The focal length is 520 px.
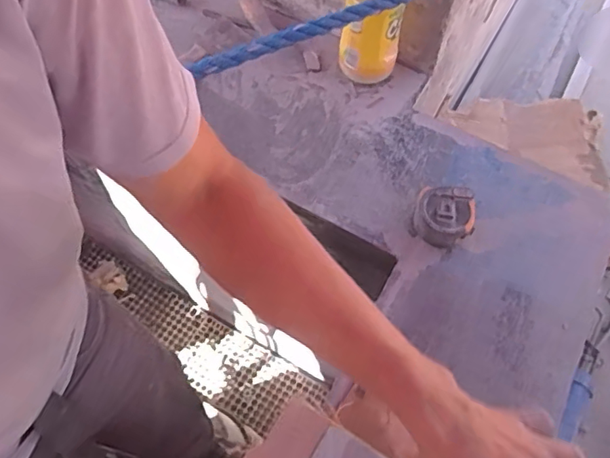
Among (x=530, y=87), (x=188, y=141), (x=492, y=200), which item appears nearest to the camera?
(x=188, y=141)

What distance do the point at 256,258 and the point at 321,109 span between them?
0.431m

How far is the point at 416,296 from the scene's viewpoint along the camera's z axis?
23.87 inches

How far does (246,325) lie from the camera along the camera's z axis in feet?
5.818

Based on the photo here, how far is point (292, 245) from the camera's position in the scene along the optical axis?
360mm

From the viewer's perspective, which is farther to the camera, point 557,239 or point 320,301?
point 557,239

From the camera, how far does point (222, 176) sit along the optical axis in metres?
0.345

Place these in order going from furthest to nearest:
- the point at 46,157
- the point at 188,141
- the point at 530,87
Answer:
the point at 530,87
the point at 188,141
the point at 46,157

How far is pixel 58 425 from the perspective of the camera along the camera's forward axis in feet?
1.581

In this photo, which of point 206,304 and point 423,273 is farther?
point 206,304

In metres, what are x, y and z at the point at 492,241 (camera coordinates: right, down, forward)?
(0.237, 0.016, 0.654)

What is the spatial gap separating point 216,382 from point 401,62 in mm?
1258

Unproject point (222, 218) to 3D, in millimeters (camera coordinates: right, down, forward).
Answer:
(-56, -7, 348)

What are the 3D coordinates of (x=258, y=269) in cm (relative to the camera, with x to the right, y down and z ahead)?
(-3.2, 2.8, 36.2)

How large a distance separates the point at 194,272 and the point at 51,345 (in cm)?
125.7

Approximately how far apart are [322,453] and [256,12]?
0.642 meters

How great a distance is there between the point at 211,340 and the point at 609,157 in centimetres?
131.1

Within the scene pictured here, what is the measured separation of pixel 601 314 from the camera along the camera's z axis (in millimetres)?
1015

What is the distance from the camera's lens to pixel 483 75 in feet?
4.375

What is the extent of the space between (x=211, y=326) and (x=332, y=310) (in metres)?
1.489

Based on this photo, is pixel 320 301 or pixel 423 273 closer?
pixel 320 301

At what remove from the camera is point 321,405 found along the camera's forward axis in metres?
0.527

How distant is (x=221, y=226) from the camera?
13.83 inches
